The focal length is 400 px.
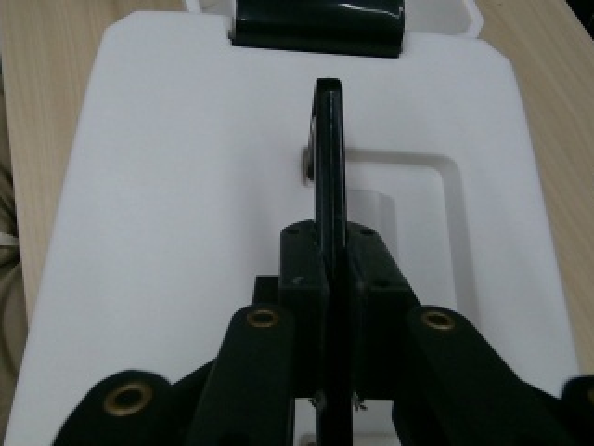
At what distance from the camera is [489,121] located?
0.152 m

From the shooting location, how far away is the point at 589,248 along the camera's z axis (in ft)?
1.186

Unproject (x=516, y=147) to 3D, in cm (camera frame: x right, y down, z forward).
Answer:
(8.0, -2.7, 14.9)

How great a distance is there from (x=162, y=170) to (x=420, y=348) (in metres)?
0.095

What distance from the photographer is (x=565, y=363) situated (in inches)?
4.69

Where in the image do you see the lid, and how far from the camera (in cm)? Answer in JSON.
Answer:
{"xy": [173, 186], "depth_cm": 12.4}

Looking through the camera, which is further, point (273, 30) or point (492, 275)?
point (273, 30)

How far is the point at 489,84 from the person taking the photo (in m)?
0.161

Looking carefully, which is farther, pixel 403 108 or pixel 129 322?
pixel 403 108

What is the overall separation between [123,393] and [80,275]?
0.061 m

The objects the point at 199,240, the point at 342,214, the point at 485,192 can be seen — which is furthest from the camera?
the point at 485,192

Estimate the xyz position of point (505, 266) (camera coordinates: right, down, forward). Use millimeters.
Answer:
(65, 14, 127)

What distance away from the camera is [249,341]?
63 mm

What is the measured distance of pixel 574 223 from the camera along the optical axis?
36.8cm

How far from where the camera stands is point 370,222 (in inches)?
5.33

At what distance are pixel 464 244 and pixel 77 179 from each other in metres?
0.123

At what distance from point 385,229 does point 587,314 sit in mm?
303

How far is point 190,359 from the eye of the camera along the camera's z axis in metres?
0.100
